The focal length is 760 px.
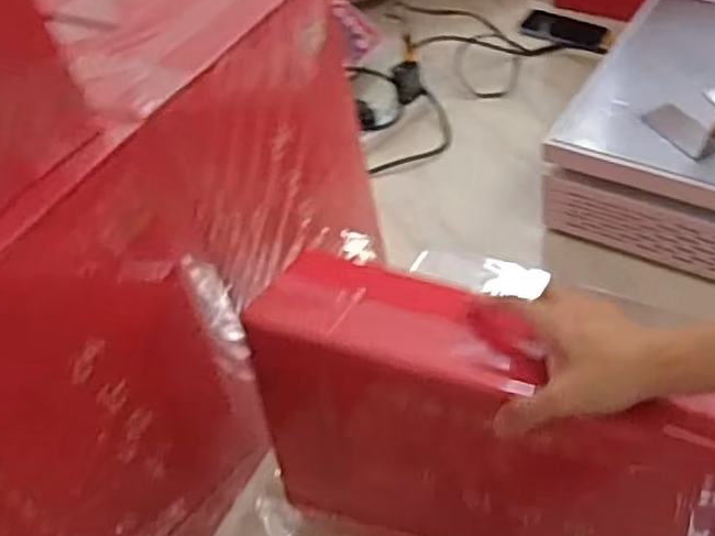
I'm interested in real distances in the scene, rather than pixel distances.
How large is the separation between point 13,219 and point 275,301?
0.163 metres

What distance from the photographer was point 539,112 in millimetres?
1121

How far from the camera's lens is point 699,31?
3.153 ft

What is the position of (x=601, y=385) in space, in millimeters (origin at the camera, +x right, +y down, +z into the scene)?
(145, 70, 428)

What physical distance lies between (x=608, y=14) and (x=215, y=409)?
3.059ft

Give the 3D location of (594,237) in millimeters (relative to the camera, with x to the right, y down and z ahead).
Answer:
(291, -38, 891)

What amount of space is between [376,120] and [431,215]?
0.620ft

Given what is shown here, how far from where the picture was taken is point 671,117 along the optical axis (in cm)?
84.1

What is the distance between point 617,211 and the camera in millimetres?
847

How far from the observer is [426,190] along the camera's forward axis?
1026 mm

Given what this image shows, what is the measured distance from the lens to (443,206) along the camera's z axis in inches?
39.58

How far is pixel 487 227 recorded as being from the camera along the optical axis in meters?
0.978

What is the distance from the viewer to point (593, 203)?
2.828 ft

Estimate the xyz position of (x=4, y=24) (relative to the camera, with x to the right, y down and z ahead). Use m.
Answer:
(-0.179, -0.129, 0.486)

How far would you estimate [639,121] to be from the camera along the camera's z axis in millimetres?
845
